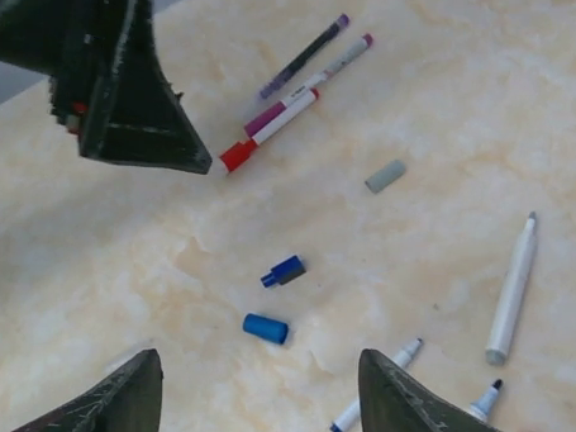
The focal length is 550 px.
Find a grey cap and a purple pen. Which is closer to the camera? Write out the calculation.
Grey cap: at (389, 174), depth ≈ 42.3 cm
Purple pen: at (341, 23), depth ≈ 50.6 cm
Compare the depths: 42.3 < 50.6
Answer: grey cap
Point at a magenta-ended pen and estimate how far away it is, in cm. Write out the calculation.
Pixel: (322, 76)
Endpoints: (247, 132), (371, 38)
Size in the image = √((371 − 247)² + (132 − 38)²) = 156 px
Actual size ≈ 13.9 cm
Distance = focal length × actual size / size in the image = 550 × 13.9 / 156 = 49.0 cm
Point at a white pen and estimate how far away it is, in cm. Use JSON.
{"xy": [512, 294], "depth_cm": 35.5}
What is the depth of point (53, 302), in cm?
48.7
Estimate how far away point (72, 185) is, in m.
0.54
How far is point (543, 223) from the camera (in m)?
0.38
